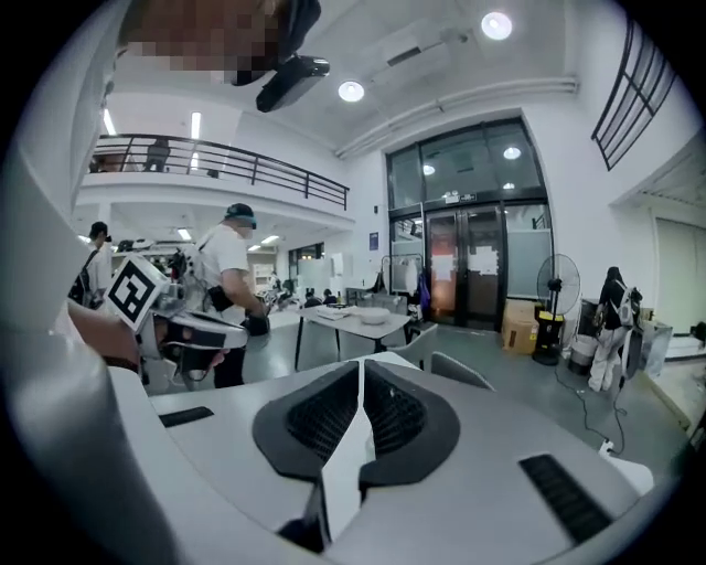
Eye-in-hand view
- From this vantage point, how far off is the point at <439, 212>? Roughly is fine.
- around 130in
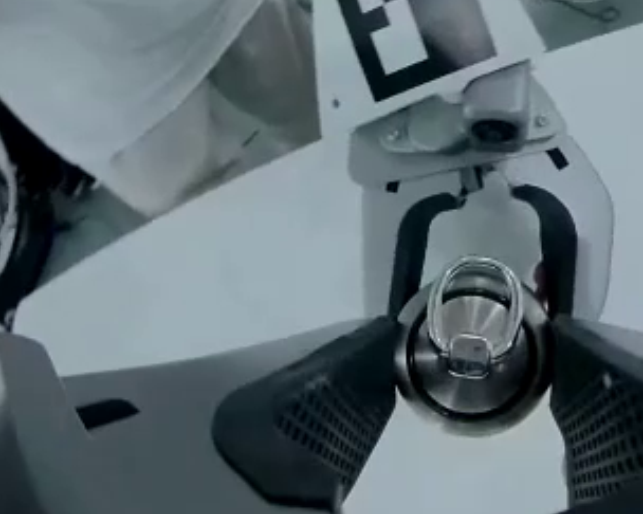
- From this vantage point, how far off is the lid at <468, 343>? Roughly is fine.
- around 3in
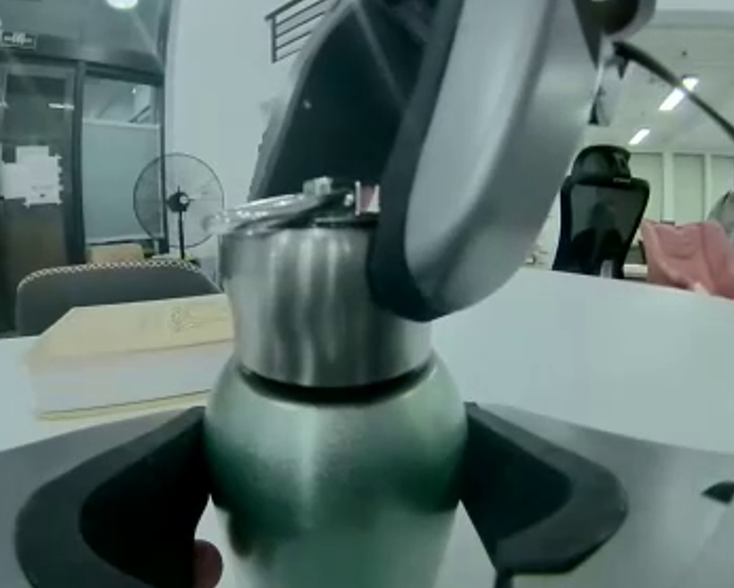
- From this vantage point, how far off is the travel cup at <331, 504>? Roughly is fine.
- around 3in
